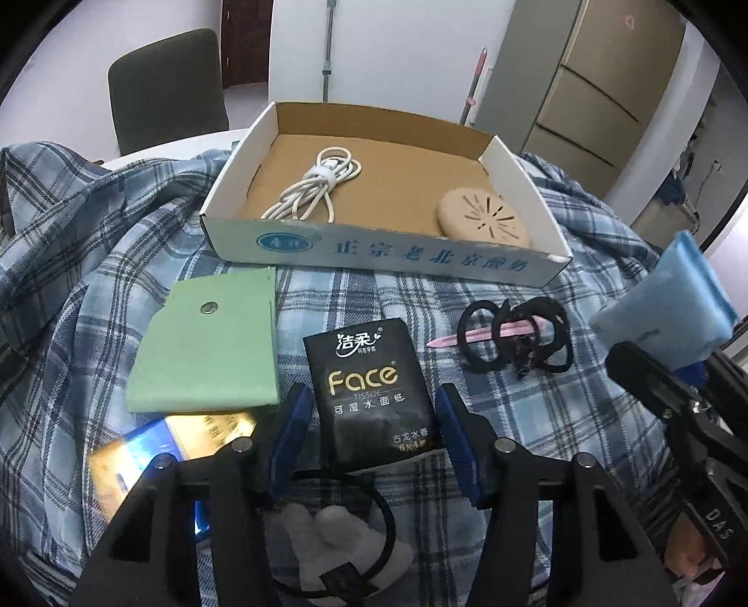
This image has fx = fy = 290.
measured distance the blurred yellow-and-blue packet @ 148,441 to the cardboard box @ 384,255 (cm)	15.4
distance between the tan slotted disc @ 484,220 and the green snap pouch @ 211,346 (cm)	20.4
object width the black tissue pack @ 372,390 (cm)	4.7
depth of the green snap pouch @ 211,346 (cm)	11.3
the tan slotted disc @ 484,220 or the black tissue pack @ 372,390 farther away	tan slotted disc
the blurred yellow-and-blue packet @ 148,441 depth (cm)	8.3
